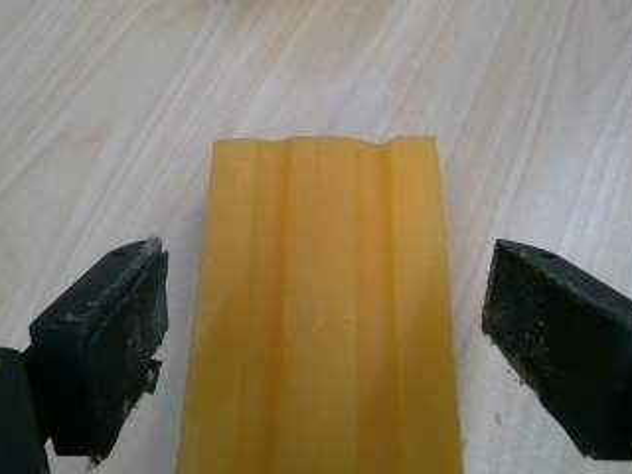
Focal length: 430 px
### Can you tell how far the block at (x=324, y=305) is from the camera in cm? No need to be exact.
12 centimetres.

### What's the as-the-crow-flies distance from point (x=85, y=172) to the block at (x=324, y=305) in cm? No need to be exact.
Looks like 12 centimetres.

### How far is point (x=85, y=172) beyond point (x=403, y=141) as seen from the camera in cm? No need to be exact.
It's 4 centimetres deeper.

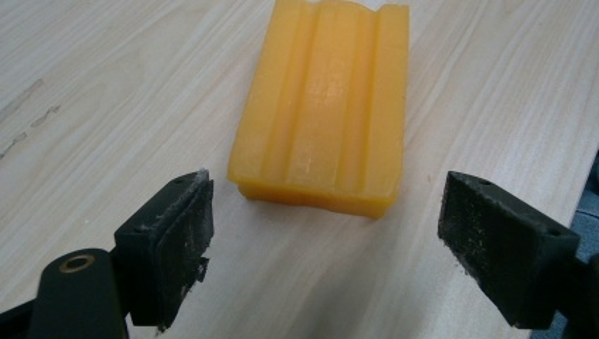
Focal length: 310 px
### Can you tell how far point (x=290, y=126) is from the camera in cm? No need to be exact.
13 centimetres.

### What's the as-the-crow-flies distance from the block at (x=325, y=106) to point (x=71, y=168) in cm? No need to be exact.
Looks like 14 centimetres.

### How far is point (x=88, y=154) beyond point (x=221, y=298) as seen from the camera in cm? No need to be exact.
It's 3 centimetres deeper.

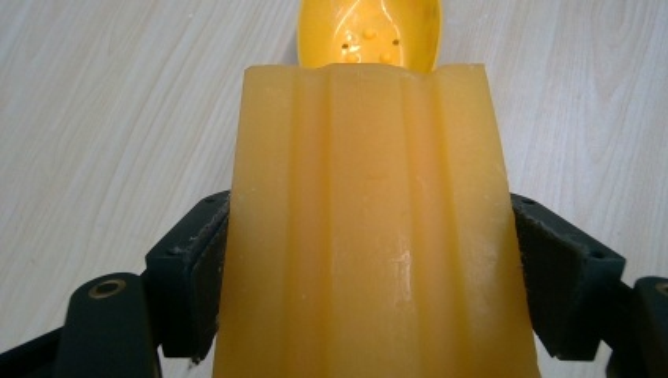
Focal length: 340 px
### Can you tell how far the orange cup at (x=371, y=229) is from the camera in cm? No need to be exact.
8 centimetres.

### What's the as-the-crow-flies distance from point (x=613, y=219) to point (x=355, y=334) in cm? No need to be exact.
Looks like 20 centimetres.

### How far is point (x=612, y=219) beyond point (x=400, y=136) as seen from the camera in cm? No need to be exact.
It's 11 centimetres deeper.

